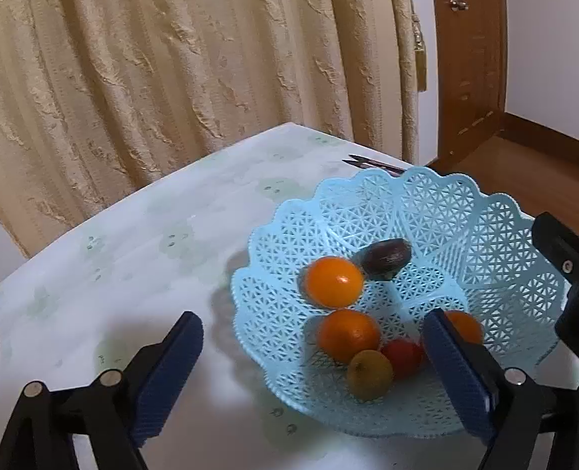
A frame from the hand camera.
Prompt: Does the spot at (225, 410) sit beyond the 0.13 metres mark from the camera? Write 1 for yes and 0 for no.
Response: 1

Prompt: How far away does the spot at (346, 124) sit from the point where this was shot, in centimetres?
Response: 82.4 centimetres.

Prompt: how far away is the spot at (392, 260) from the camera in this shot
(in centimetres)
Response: 21.4 centimetres.

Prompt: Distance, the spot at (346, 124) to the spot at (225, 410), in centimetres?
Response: 80.1 centimetres.

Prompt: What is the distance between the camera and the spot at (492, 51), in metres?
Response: 1.358 metres.

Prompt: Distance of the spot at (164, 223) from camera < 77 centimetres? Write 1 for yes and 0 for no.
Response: 1

